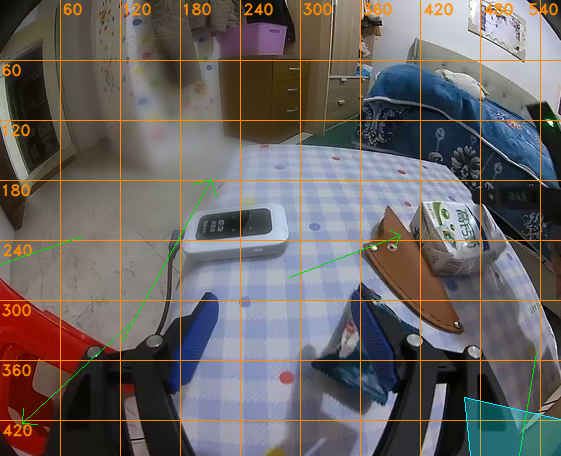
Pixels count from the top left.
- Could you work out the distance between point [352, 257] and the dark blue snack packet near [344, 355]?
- about 10.1 centimeters
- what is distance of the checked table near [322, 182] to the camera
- about 29.2 centimeters
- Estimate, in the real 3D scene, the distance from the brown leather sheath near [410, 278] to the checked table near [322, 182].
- about 17.1 centimeters
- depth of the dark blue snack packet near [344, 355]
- about 11.4 centimeters
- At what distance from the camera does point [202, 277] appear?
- about 18.3 centimeters
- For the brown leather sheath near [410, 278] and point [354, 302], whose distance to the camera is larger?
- the brown leather sheath near [410, 278]
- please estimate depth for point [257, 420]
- about 10.1 centimeters
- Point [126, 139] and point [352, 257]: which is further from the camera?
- point [126, 139]
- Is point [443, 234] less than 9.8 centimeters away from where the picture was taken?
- no
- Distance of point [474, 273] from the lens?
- about 18.1 centimeters
